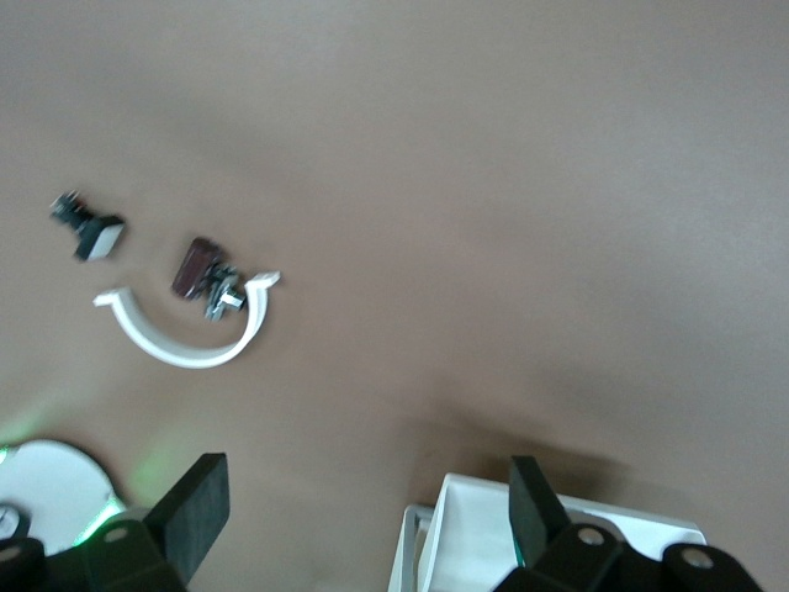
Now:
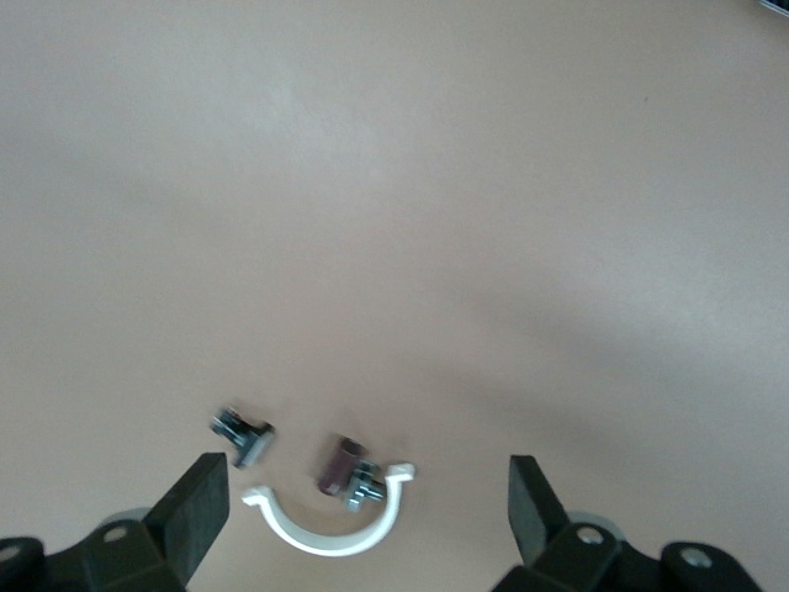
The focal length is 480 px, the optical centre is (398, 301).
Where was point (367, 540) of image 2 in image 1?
[227, 353]
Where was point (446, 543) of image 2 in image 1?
[318, 365]
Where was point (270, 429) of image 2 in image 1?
[120, 220]
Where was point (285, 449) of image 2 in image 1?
[142, 246]
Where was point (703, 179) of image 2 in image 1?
out of view
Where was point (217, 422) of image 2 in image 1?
[56, 206]
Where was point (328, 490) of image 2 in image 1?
[186, 295]
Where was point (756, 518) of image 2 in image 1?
[654, 366]
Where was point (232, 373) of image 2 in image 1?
[72, 148]
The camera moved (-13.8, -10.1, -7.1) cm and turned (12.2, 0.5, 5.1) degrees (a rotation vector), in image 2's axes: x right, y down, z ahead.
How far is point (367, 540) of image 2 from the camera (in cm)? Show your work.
Same point in image 1: (227, 353)
Lens distortion: small
Without the rotation = (227, 353) rotated by (-12.2, -0.5, -5.1) degrees = (224, 477)
Shift in x = 224 − 367 = -143 px
Pixels from centre = 224 − 398 = -174 px
Depth = (focal length × move right − pixels from centre × move ahead) / shift = (480 × (-13.8) − (-174) × (-7.1)) / (-143) = (-6624 − 1235.4) / (-143) = -7859.4 / (-143) = 55.0 cm
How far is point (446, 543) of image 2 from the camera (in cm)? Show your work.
Same point in image 1: (318, 365)
Lens distortion: small
Without the rotation = (318, 365) rotated by (-12.2, -0.5, -5.1) degrees = (320, 481)
Shift in x = 320 − 446 = -126 px
Pixels from centre = 320 − 398 = -78 px
Depth = (focal length × move right − pixels from centre × move ahead) / shift = (480 × (-13.8) − (-78) × (-7.1)) / (-126) = (-6624 − 553.8) / (-126) = -7177.8 / (-126) = 57.0 cm
